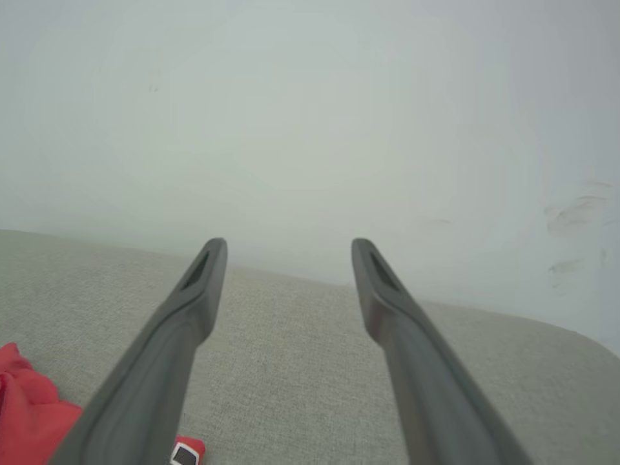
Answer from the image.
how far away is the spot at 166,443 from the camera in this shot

roughly 6.0 cm

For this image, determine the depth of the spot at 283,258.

roughly 64.4 cm

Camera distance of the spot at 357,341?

roughly 35.0 cm

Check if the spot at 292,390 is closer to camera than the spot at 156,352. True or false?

false

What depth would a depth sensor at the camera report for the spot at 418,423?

roughly 6.3 cm

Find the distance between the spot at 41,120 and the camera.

roughly 63.9 cm

